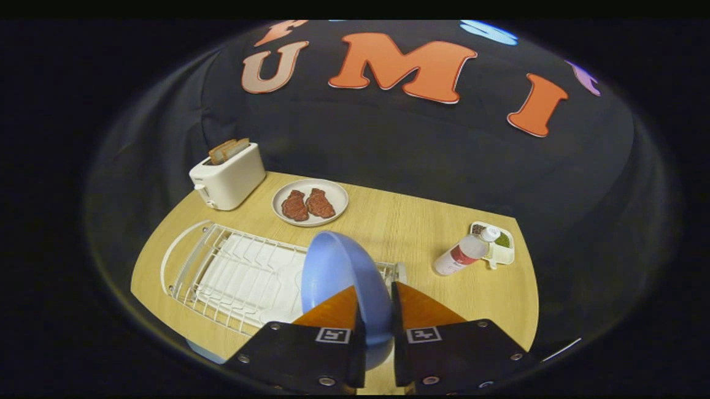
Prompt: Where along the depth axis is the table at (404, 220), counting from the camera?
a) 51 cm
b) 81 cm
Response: a

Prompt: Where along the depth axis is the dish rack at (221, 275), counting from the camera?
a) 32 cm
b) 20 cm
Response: a

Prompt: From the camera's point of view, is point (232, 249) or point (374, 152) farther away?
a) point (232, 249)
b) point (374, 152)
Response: b

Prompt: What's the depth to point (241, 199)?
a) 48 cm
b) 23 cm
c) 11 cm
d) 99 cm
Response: a

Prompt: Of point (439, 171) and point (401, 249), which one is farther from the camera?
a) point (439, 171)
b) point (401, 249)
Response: a

